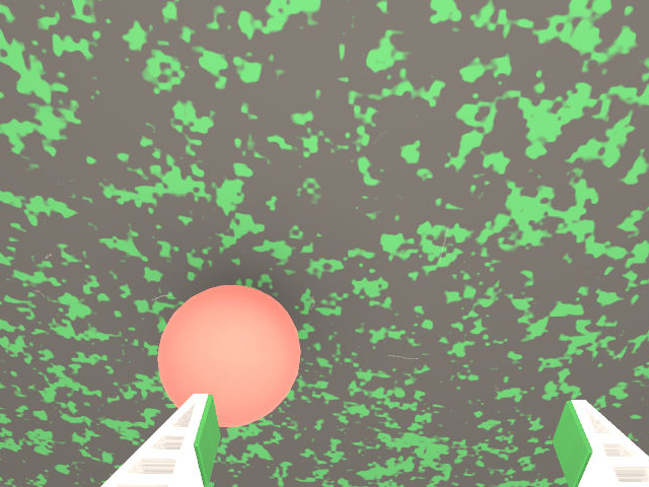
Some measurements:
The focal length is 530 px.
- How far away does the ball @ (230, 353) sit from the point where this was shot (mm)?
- I'd estimate 144 mm.
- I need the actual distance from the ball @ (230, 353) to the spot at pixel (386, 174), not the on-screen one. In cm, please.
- approx 7 cm
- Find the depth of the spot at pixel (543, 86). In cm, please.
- About 13 cm.
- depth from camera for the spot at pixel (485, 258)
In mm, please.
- Estimated at 163 mm.
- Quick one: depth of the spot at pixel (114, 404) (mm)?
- 215 mm or so.
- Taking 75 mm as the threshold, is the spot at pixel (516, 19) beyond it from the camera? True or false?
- True.
